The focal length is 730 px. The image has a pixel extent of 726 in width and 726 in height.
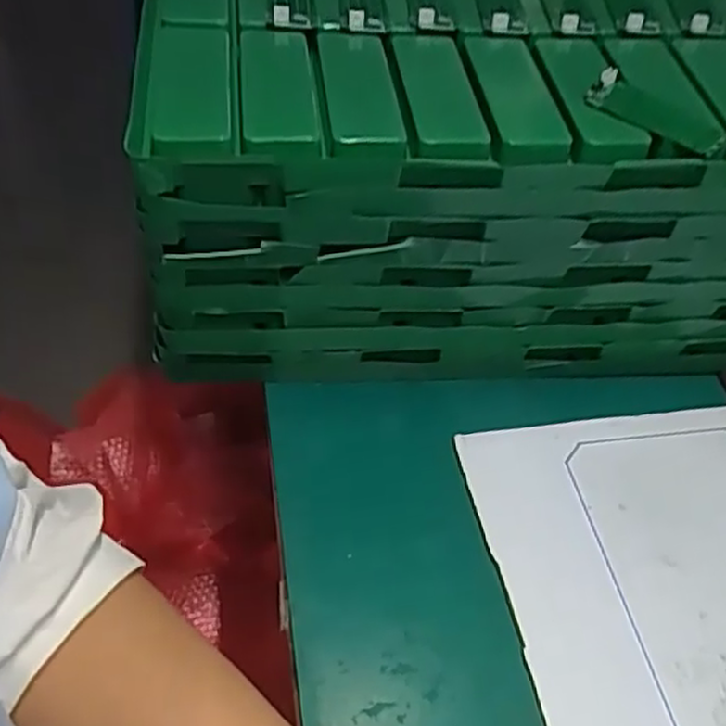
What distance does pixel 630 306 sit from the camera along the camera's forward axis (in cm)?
44.1

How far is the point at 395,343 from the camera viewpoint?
445 mm

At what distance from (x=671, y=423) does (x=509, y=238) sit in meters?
0.17

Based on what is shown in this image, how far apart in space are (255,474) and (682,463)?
2.297 ft

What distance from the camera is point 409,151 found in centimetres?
36.3

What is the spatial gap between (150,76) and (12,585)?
0.31 metres

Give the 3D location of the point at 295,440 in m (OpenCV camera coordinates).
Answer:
(-0.045, 0.054, 0.489)

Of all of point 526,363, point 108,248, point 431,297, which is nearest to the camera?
point 431,297

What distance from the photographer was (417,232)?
38.8 cm

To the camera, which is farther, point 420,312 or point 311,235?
point 420,312

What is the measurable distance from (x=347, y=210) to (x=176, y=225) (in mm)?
82

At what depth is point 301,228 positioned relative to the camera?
1.236 ft

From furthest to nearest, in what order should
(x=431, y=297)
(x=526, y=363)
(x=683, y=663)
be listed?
(x=526, y=363), (x=431, y=297), (x=683, y=663)

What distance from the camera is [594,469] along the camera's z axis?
429 mm

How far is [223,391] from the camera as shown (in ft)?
3.76

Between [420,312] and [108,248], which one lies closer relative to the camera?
[420,312]

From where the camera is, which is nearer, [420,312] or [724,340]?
[420,312]

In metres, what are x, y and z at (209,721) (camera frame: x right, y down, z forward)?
(-0.063, 0.145, 0.279)

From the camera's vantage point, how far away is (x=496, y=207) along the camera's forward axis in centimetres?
37.9

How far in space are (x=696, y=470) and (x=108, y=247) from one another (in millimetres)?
1549

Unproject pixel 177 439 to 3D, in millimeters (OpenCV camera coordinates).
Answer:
(-302, 127, 1190)

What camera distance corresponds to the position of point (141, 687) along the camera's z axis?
0.28 meters

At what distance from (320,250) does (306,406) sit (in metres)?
0.12
